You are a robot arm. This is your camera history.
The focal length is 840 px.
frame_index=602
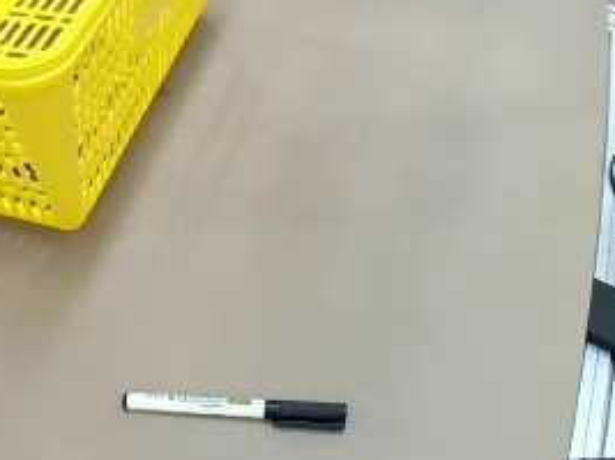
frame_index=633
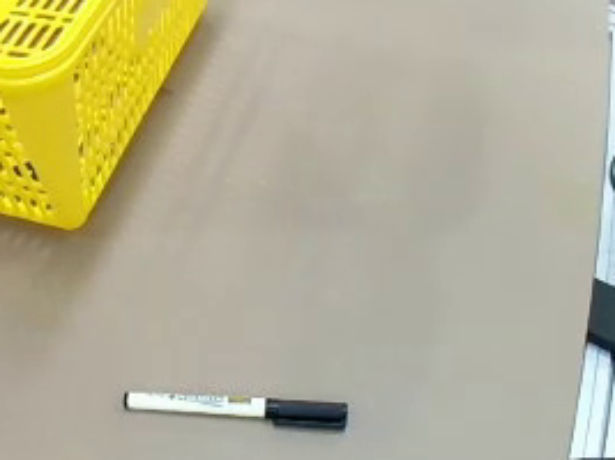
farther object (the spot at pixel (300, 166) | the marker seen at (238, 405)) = The spot at pixel (300, 166)
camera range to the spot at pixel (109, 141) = 56 centimetres
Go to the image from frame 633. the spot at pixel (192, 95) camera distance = 66 centimetres
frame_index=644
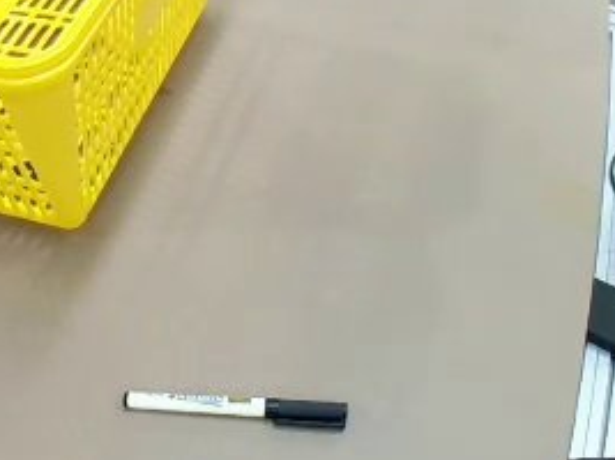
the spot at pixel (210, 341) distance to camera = 53 centimetres
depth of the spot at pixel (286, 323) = 54 centimetres
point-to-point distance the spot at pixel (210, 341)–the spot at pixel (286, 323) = 5 centimetres
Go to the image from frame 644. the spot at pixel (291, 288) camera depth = 56 centimetres
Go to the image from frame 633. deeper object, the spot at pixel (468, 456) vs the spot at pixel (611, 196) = The spot at pixel (611, 196)
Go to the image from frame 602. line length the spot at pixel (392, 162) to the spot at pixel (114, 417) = 29 centimetres
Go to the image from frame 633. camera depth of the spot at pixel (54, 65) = 41 centimetres
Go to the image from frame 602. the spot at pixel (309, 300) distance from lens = 55 centimetres
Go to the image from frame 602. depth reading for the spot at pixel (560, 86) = 70 centimetres
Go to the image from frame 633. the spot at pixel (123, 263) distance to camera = 56 centimetres
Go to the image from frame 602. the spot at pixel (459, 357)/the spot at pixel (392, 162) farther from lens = The spot at pixel (392, 162)
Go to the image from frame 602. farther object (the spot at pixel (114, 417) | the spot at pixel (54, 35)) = The spot at pixel (54, 35)
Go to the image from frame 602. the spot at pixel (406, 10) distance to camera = 75 centimetres
